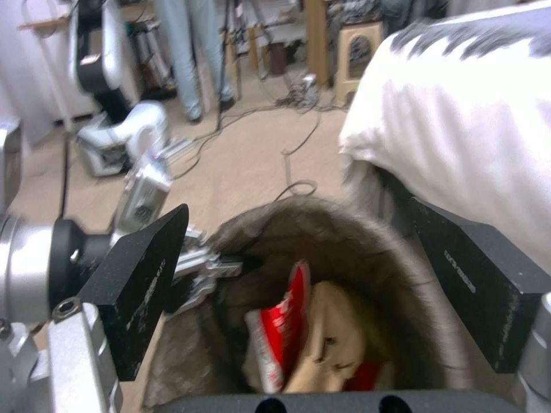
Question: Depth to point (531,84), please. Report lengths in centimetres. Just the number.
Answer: 37.6

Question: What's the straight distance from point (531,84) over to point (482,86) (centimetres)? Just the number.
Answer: 7.1

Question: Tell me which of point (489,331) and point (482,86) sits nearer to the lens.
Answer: point (489,331)

